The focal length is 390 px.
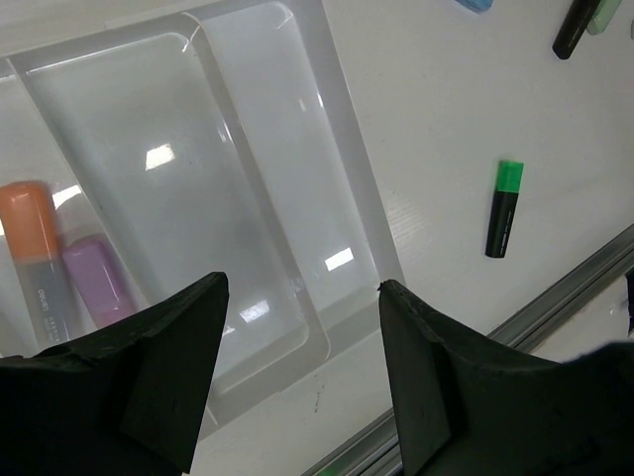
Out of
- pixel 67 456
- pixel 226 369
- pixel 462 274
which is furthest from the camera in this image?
pixel 462 274

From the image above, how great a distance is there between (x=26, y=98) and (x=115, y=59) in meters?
0.056

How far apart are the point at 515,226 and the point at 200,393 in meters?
0.424

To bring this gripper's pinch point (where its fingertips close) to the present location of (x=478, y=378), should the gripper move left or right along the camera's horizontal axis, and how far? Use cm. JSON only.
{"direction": "right", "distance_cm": 3.1}

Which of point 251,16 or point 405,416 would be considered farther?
point 251,16

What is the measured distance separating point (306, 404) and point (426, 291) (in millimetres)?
163

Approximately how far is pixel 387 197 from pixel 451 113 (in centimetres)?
10.7

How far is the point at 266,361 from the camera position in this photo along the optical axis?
32.8cm

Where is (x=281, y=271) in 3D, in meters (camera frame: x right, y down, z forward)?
(-0.029, 0.024, 0.320)

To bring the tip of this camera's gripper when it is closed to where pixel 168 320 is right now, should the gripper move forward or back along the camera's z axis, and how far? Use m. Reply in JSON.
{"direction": "back", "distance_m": 0.052}

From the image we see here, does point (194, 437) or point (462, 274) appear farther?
point (462, 274)

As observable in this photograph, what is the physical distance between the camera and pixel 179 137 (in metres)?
0.267

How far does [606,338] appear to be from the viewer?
578mm

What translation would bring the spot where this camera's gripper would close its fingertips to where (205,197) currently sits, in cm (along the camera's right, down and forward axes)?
(-7.5, -4.8, 13.3)

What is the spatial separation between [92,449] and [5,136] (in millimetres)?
234

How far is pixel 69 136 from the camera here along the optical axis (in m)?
0.239

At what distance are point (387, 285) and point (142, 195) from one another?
0.196 m

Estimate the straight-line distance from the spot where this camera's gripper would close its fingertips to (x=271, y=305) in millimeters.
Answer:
178

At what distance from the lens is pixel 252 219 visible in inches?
11.84

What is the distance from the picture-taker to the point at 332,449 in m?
0.383

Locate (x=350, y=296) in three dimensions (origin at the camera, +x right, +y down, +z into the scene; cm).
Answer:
(3.0, 5.0, 35.6)

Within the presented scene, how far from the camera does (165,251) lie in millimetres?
276

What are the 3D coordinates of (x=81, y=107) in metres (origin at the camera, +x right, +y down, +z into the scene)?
(-0.146, -0.083, 0.239)

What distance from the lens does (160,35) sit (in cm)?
25.1

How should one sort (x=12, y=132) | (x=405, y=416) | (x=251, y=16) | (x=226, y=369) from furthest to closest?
(x=226, y=369)
(x=251, y=16)
(x=12, y=132)
(x=405, y=416)

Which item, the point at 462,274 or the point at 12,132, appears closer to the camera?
the point at 12,132

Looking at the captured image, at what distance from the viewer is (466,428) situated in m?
0.065
